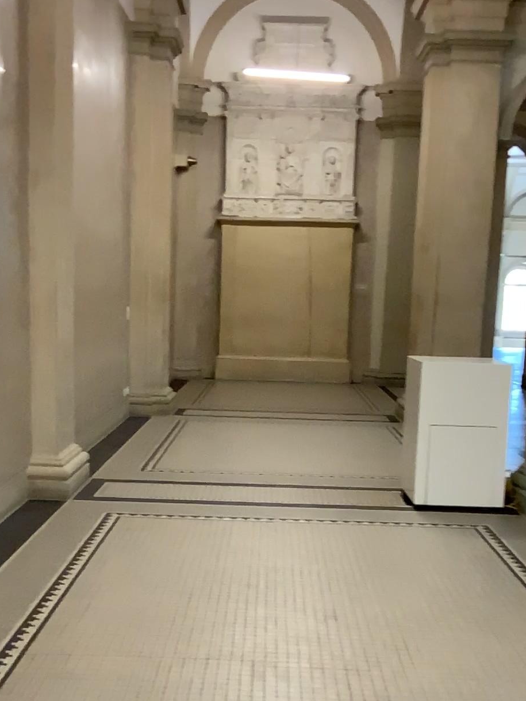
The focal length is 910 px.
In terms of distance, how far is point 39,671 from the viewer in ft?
10.7

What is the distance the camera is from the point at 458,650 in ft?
11.8

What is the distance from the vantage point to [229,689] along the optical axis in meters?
3.15

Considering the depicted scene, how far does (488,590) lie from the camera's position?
437 centimetres

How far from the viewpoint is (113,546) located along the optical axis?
4.85 m

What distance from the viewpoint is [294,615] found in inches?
154
